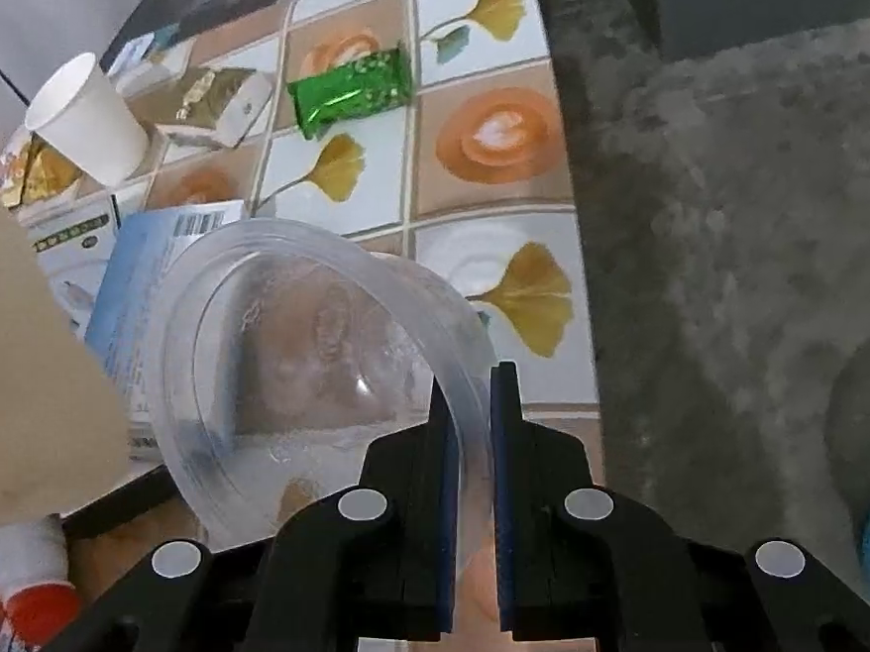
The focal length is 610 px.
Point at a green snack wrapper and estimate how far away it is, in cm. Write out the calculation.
Location: (358, 88)
Edge pixels: (295, 113), (408, 72)
Span in pixels = sqrt((408 - 295)^2 + (113 - 72)^2) = 120 px
True span: about 7.1 cm
Depth = focal length * true span / span in pixels = 610 * 7.1 / 120 = 36.1 cm
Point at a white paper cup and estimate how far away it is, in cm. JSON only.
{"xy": [77, 111], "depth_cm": 34.3}
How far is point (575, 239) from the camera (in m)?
0.274
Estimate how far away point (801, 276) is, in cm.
70.4
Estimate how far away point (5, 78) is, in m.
1.093
